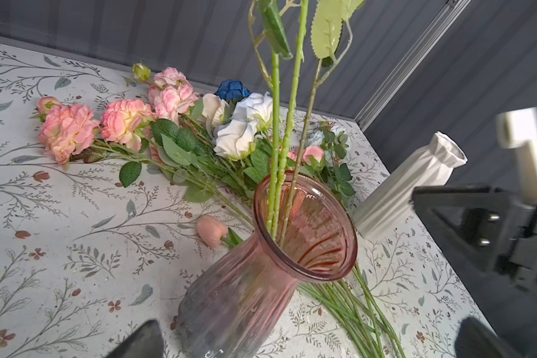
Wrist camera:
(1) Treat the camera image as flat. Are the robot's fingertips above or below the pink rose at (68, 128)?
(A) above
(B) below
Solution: (B)
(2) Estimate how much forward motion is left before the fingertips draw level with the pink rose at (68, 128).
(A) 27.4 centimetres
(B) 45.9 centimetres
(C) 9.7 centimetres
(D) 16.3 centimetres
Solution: (A)
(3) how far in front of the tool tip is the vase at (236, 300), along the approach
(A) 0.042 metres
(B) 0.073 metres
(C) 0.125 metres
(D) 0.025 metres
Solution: (C)
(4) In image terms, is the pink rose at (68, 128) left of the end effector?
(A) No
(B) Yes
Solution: (B)
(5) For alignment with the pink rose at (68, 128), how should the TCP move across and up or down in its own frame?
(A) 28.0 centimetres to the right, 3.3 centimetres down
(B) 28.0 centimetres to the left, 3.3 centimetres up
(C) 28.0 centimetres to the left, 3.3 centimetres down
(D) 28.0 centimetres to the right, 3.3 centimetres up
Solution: (C)
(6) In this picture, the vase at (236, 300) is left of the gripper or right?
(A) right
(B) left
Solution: (B)
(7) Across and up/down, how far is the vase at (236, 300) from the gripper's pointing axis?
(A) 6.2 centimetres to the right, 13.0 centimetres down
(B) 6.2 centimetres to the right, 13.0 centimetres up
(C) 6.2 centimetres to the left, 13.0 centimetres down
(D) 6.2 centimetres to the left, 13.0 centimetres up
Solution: (C)
